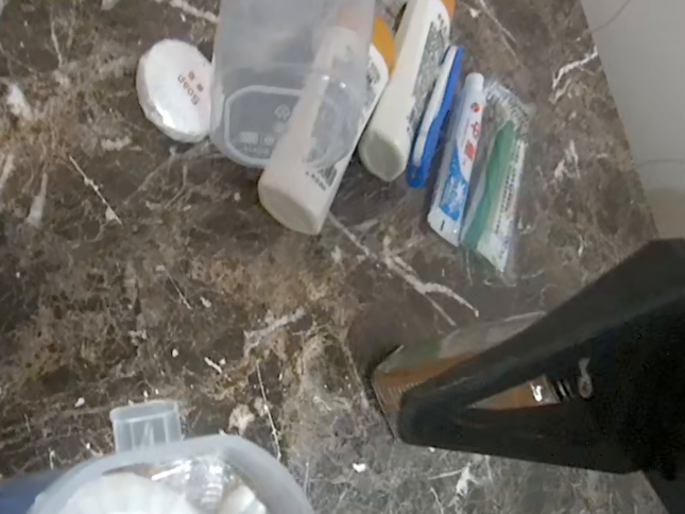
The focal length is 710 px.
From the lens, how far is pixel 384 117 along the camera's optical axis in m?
0.411

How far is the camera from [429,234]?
1.498 feet

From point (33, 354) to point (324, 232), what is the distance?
18.0cm

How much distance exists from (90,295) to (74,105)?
8.0 cm

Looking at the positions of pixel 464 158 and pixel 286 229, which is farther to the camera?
pixel 464 158

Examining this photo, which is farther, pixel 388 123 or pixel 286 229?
pixel 388 123

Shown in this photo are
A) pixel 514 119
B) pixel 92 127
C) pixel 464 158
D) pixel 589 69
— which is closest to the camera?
pixel 92 127

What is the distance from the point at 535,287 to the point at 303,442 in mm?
235

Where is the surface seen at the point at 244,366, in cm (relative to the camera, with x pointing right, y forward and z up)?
(-4.8, 33.2, -4.9)

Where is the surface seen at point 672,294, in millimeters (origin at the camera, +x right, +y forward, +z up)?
(76, 199, -10)

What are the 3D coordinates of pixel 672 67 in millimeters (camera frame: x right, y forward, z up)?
(264, 707, 145)

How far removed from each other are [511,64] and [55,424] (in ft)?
1.409

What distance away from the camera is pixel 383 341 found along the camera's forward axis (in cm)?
40.5

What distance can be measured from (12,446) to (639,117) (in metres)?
0.636

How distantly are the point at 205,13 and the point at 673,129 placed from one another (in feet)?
1.593

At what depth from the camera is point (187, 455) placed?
5.61 inches

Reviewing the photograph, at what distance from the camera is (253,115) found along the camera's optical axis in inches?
12.47

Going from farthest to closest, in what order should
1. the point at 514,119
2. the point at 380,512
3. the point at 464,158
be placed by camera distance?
the point at 514,119
the point at 464,158
the point at 380,512

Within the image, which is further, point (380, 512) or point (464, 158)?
point (464, 158)

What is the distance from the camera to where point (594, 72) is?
0.663 metres

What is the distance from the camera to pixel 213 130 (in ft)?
1.066

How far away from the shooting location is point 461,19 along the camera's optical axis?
541 mm

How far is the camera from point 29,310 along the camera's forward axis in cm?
26.2
